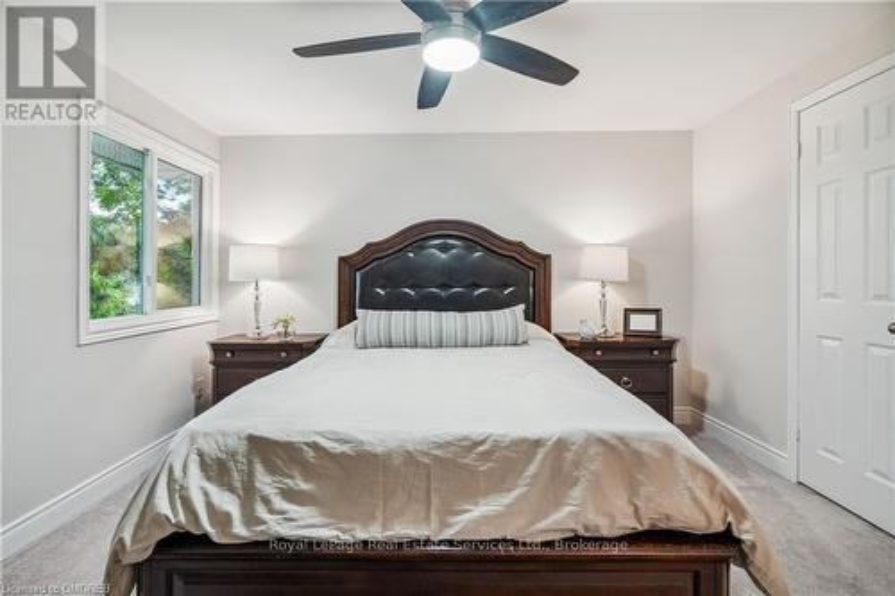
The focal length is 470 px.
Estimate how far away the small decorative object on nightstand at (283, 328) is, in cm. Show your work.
Opposite edges: (285, 314), (285, 340)
Real size ≈ 19.8 cm
Size in pixels = 340 − 314 = 26 px
Depth = focal length × real size ÷ size in pixels = 470 × 19.8 ÷ 26 = 357.9 cm
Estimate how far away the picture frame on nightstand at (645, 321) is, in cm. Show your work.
Opposite edges: (623, 321), (662, 321)
Real size ≈ 30.1 cm
Size in pixels = 662 − 623 = 39 px
Depth = focal length × real size ÷ size in pixels = 470 × 30.1 ÷ 39 = 362.7 cm
